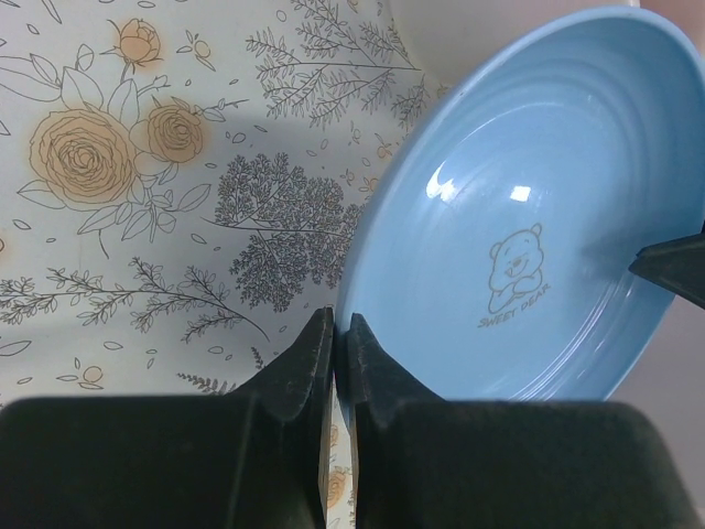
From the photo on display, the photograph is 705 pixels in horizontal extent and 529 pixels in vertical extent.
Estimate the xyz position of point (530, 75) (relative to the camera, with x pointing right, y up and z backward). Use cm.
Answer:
(6.3, 6.5, -14.4)

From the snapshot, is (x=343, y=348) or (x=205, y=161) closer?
(x=343, y=348)

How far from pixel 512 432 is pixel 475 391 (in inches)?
7.67

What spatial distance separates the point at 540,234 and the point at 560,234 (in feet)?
0.046

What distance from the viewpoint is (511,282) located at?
19.4cm

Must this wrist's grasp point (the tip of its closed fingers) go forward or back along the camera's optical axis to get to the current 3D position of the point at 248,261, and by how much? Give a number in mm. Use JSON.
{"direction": "forward", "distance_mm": 87}

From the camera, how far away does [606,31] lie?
13.7 cm

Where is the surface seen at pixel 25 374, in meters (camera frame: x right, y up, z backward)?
(-0.127, -0.042, -0.170)

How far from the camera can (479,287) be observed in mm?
185

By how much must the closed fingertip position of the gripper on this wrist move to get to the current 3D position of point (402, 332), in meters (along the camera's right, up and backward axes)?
(0.024, -0.007, -0.020)

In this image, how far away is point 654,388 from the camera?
70.8cm

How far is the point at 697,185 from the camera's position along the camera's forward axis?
0.195m

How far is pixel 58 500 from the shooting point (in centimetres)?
2.9

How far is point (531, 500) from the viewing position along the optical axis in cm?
2.9

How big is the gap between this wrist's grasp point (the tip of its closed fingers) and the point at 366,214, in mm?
46

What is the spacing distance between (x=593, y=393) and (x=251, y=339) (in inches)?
7.39

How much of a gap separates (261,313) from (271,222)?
0.052m

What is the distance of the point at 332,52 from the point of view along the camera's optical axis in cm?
26.2

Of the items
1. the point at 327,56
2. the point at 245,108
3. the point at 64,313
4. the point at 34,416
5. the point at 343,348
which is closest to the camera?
the point at 34,416

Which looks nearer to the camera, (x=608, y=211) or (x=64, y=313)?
(x=64, y=313)

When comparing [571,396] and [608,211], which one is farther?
[571,396]

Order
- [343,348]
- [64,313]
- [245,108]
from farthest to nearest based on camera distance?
[245,108] → [64,313] → [343,348]

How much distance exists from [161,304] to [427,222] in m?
0.132

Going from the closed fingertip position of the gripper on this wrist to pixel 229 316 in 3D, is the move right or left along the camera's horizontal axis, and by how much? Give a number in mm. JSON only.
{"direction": "left", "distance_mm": 60}

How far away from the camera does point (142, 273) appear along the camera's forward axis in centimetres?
19.8

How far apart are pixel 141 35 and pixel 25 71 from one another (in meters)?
0.049

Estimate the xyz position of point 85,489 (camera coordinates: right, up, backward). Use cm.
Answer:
(-1.8, -1.5, -3.0)
